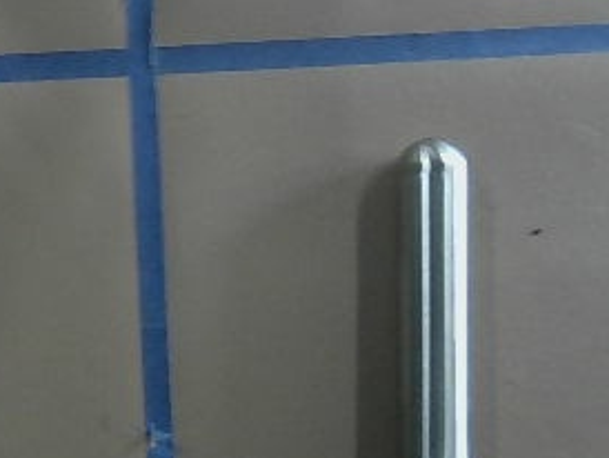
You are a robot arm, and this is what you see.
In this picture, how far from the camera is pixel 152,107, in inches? About 13.3 in
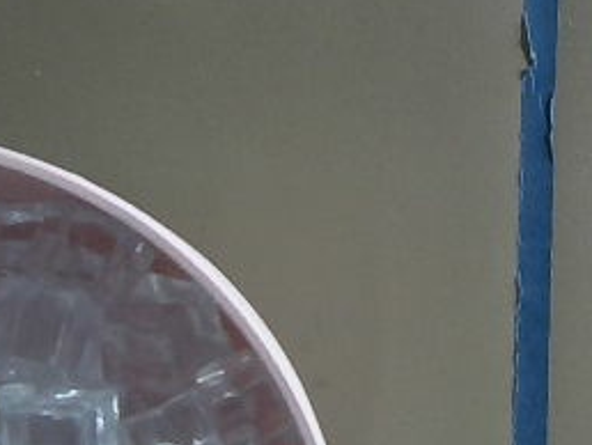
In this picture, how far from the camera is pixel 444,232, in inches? About 12.4 in
